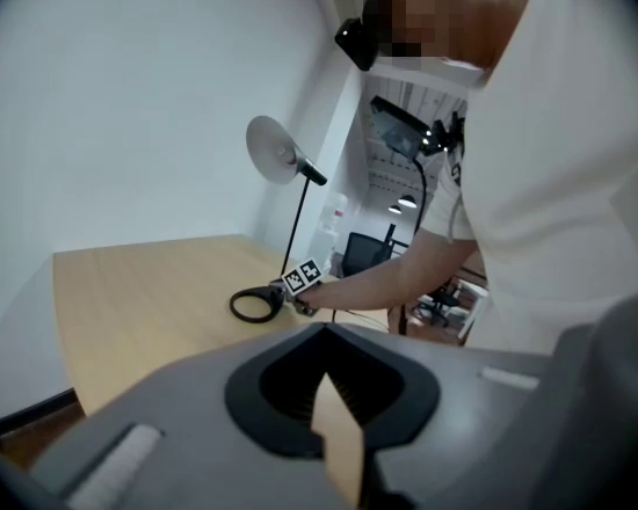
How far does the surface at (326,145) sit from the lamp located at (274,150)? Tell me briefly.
Approximately 1063 millimetres.
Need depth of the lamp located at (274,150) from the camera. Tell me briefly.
Around 303 millimetres.
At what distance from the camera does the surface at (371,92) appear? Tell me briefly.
Approximately 1736 millimetres.
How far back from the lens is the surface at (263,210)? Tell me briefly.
1186 millimetres from the camera.
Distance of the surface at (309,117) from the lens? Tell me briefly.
Around 1073 millimetres.
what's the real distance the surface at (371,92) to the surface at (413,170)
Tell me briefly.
Looks like 2216 millimetres.
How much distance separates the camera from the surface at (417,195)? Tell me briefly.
It's 3543 millimetres away.
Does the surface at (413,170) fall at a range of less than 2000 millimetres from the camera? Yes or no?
no
